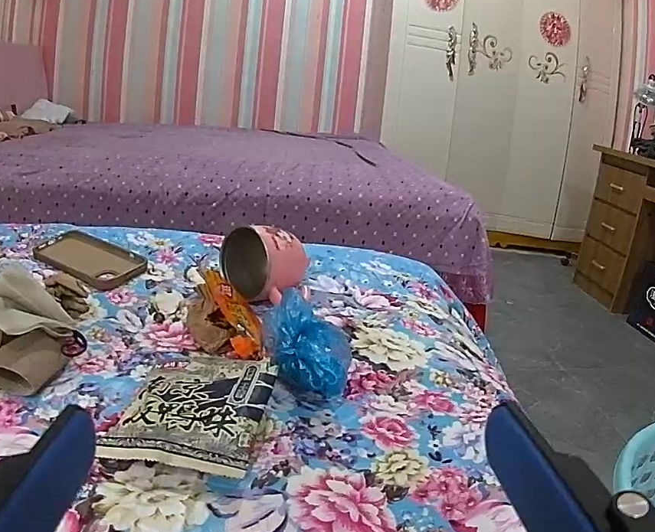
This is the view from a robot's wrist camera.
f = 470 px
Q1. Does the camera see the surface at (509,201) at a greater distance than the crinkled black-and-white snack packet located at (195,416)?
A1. Yes.

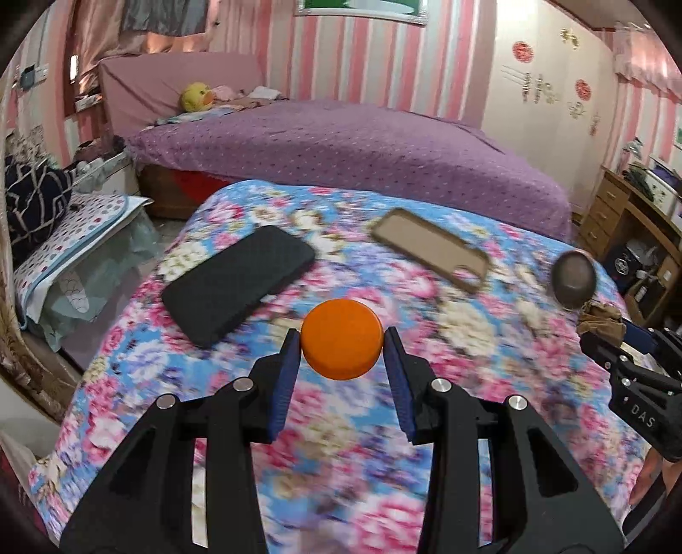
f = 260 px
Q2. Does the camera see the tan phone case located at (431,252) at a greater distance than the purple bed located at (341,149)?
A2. No.

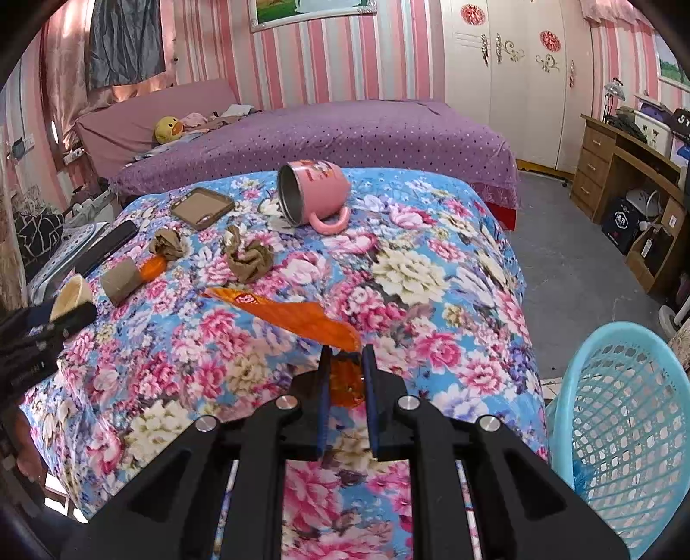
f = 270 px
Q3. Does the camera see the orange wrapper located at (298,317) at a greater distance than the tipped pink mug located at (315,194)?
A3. No.

